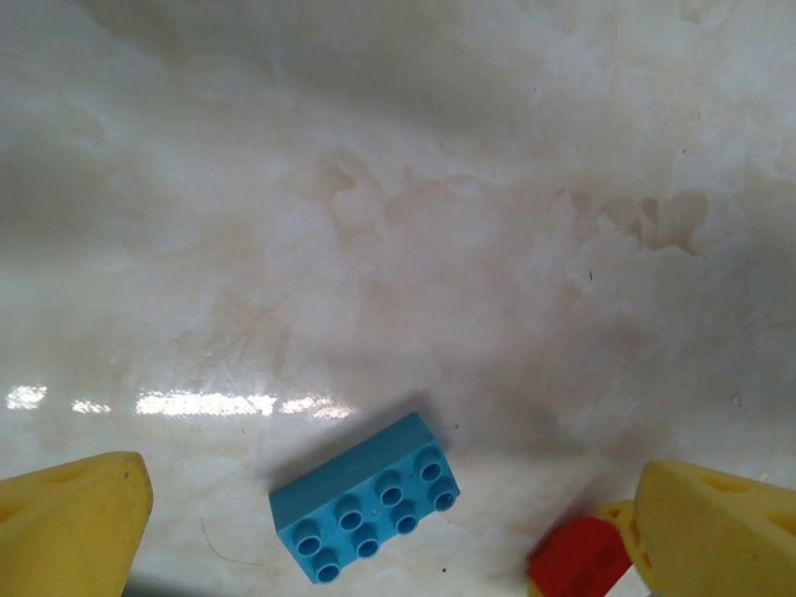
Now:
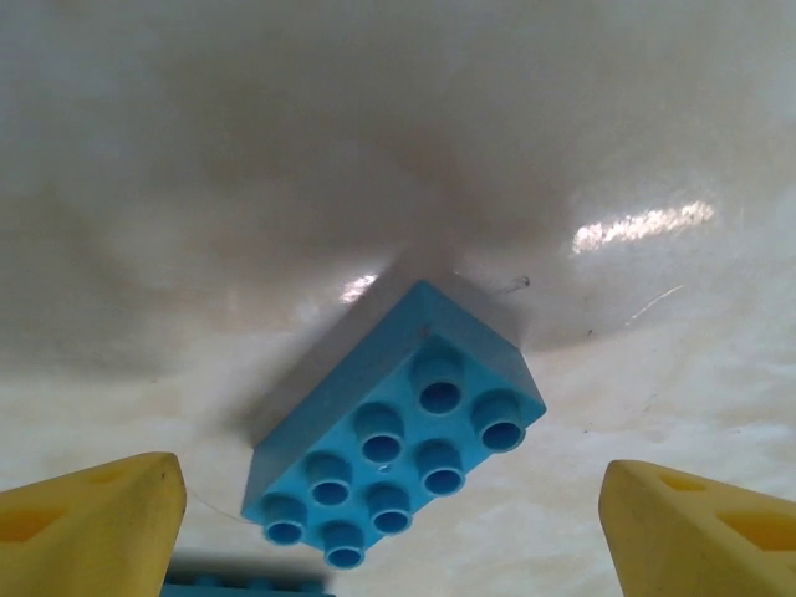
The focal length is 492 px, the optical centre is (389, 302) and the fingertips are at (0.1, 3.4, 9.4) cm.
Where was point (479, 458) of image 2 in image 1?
[427, 512]
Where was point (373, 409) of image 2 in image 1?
[388, 474]
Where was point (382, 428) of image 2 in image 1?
[396, 484]
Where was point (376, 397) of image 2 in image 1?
[394, 467]
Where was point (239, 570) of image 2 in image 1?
out of view
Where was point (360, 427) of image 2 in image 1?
[381, 482]
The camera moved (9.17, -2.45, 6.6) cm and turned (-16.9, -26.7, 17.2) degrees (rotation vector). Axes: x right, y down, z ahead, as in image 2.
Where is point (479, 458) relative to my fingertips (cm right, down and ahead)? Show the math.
Match in image 1: (427, 512)
Lens distortion: small
Without the rotation = (427, 512) rotated by (16.9, 26.7, -17.2) degrees = (719, 318)
Shift in x = 719 − 479 = 240 px
Pixels from centre = 719 − 389 = 330 px
Depth = (focal length × move right − pixels from centre × move ahead) ÷ shift = (492 × 9.17 − 330 × 6.6) ÷ 240 = (4511.64 − 2178) ÷ 240 = 2333.64 ÷ 240 = 9.7 cm
Right of the camera = (x − centre x) × depth ÷ focal length = (479 − 389) × 9.7 ÷ 492 = 1.8 cm
Down from the camera = (y − centre y) × depth ÷ focal length = (458 − 302) × 9.7 ÷ 492 = 3.1 cm
From the fingertips = (right, down, depth) − fingertips = (1.8, 3.1, 9.7) − (0.1, 3.4, 9.4) = (1.7, -0.3, 0.3) cm
Would closing now pinch that exact spot? yes
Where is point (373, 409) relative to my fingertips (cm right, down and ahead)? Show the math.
Match in image 1: (388, 474)
Lens distortion: small
Without the rotation = (388, 474) rotated by (16.9, 26.7, -17.2) degrees = (661, 289)
Shift in x = 661 − 373 = 288 px
Pixels from centre = 661 − 389 = 272 px
Depth = (focal length × move right − pixels from centre × move ahead) ÷ shift = (492 × 9.17 − 272 × 6.6) ÷ 288 = (4511.64 − 1795.2) ÷ 288 = 2716.44 ÷ 288 = 9.4 cm
Right of the camera = (x − centre x) × depth ÷ focal length = (373 − 389) × 9.4 ÷ 492 = -0.3 cm
Down from the camera = (y − centre y) × depth ÷ focal length = (409 − 302) × 9.4 ÷ 492 = 2.0 cm
From the fingertips = (right, down, depth) − fingertips = (-0.3, 2.0, 9.4) − (0.1, 3.4, 9.4) = (-0.4, -1.4, 0.0) cm
Would closing now pinch that exact spot? maybe
